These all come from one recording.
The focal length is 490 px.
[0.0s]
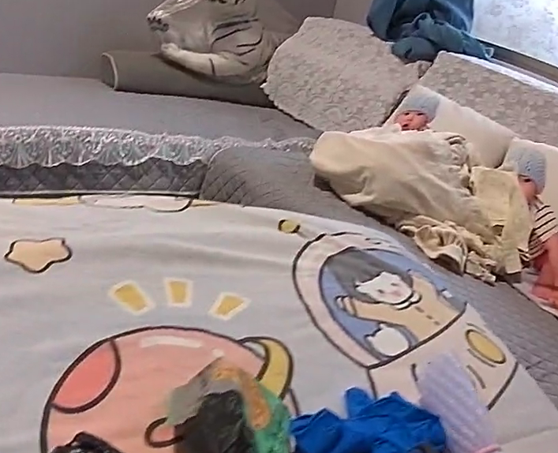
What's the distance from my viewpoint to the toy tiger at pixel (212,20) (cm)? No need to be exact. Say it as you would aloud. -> one hundred ninety-six centimetres
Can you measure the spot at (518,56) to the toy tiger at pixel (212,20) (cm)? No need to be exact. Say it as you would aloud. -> one hundred twenty-seven centimetres
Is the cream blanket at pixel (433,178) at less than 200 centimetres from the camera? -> yes
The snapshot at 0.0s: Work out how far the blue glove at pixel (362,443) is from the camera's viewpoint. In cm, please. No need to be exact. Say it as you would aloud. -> twenty-three centimetres
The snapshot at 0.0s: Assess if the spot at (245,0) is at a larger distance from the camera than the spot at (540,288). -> yes
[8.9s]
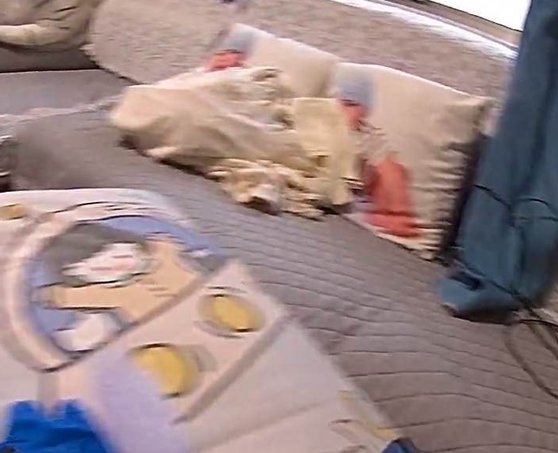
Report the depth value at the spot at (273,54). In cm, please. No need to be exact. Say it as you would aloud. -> one hundred twenty-four centimetres
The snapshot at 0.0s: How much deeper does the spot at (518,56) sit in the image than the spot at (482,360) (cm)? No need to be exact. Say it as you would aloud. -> one hundred thirty-six centimetres
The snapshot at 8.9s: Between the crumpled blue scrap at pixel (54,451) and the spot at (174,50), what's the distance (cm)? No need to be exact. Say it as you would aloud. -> one hundred sixty-four centimetres
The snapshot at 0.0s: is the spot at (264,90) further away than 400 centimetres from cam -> no
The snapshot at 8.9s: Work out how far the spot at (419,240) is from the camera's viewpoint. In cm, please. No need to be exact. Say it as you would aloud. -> ninety-seven centimetres
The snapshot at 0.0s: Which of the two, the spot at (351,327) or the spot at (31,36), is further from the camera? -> the spot at (31,36)
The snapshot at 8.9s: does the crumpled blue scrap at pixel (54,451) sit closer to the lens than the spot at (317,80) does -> yes
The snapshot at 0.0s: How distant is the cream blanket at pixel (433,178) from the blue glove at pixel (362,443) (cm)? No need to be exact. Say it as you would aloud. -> eighty-eight centimetres
